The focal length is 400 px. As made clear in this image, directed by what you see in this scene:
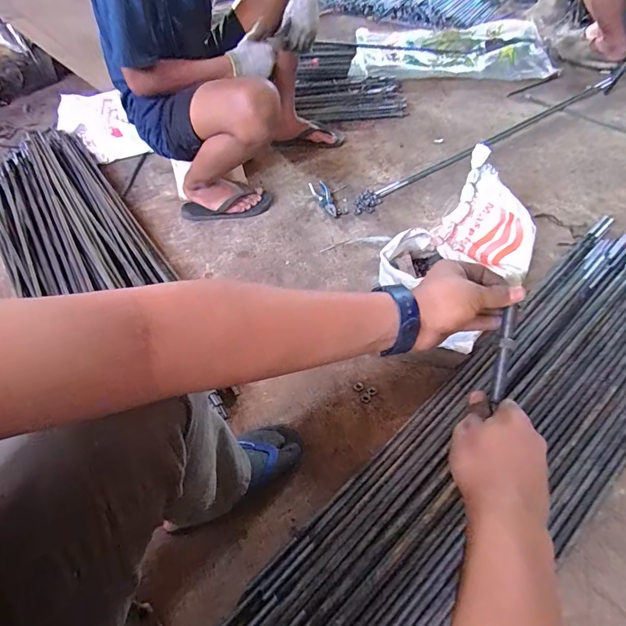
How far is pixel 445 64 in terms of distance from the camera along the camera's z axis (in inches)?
67.17

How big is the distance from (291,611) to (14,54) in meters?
2.320

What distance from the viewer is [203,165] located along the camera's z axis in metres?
0.999

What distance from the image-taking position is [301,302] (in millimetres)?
306

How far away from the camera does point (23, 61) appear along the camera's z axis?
1.758m

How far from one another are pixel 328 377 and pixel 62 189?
3.724 feet

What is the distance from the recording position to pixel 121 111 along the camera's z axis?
54.39 inches

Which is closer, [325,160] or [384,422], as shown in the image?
[384,422]

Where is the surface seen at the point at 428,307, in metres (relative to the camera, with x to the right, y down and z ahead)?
(0.101, -0.004, 0.351)

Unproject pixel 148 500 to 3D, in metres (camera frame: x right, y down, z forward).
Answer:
(-0.141, 0.162, 0.345)

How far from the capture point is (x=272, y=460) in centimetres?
70.3

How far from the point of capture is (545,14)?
2023 millimetres

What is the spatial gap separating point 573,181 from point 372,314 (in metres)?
1.258

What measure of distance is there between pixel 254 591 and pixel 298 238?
0.822 metres

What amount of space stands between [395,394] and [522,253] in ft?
1.610

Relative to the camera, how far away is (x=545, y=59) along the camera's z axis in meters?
1.677

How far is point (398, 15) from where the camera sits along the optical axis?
2.159 meters

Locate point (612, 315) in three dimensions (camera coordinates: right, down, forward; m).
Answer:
(0.668, 0.005, 0.891)

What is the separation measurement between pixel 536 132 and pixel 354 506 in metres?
1.407

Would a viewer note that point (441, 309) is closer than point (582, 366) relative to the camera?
Yes

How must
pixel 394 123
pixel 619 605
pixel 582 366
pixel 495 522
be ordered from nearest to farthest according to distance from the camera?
pixel 495 522
pixel 619 605
pixel 582 366
pixel 394 123

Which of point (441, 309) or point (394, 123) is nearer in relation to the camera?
point (441, 309)

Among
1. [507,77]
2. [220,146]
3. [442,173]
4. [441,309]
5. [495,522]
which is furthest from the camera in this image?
[507,77]
